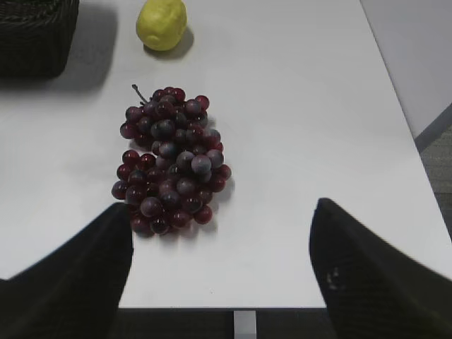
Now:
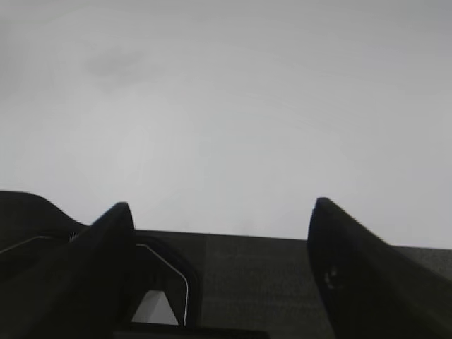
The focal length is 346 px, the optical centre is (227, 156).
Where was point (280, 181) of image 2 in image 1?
[243, 252]
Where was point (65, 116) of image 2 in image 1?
[49, 201]
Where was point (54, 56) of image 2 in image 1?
[46, 151]
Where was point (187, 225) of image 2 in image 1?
[156, 297]
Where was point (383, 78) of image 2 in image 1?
[323, 167]
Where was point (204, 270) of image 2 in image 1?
out of view
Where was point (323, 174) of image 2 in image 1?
[281, 246]
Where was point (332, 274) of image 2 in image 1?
on the gripper
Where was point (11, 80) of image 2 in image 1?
[4, 171]
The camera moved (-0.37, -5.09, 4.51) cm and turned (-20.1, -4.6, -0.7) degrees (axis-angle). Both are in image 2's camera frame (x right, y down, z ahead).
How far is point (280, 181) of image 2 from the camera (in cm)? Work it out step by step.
Same point in image 1: (243, 252)
Lens distortion: small
With the camera's turn undone = (243, 252) rotated by (20.1, 4.6, 0.7) degrees = (270, 129)
Parallax in y = 129 − 181 = -52 px
Pixels from centre = 129 − 156 = -27 px
Depth = (focal length × move down − pixels from centre × move ahead) ÷ parallax = (346 × (-5.09) − (-27) × 4.51) ÷ (-52) = (-1761.14 − (-121.77)) ÷ (-52) = -1639.37 ÷ (-52) = 31.5 cm
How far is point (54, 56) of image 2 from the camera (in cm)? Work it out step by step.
Same point in image 1: (46, 151)
Lens distortion: small
With the camera's turn undone = (46, 151) rotated by (20.1, 4.6, 0.7) degrees = (70, 24)
Parallax in y = 24 − 56 = -32 px
Pixels from centre = 24 − 156 = -132 px
Depth = (focal length × move down − pixels from centre × move ahead) ÷ parallax = (346 × (-5.09) − (-132) × 4.51) ÷ (-32) = (-1761.14 − (-595.32)) ÷ (-32) = -1165.82 ÷ (-32) = 36.4 cm
